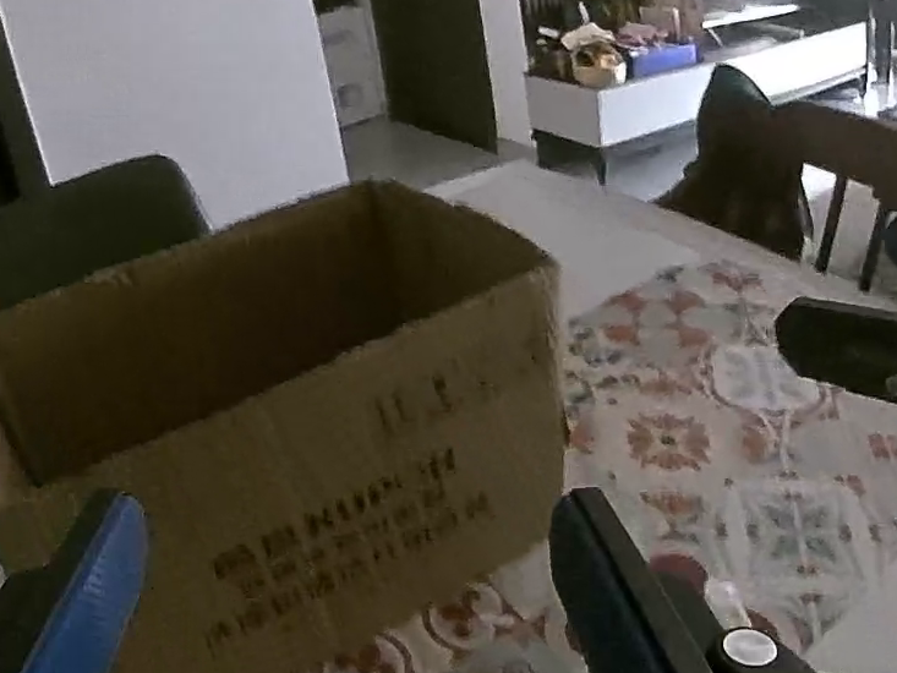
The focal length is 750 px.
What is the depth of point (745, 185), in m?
0.741
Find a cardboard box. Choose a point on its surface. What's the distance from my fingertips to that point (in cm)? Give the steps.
Where the fingertips would meet: pixel (345, 502), depth: about 13.1 cm
Cardboard box: pixel (326, 394), depth: about 24.8 cm
Ahead = object depth - fingertip depth = 24.8 - 13.1 = 11.7 cm
Right of the fingertips: about -0.7 cm
Down from the fingertips: about -0.6 cm
Total distance = sqrt(ahead^2 + right^2 + down^2) = sqrt(11.7^2 + (-0.7)^2 + (-0.6)^2) = 11.7 cm
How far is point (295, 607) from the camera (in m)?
0.285
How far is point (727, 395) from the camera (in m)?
0.415
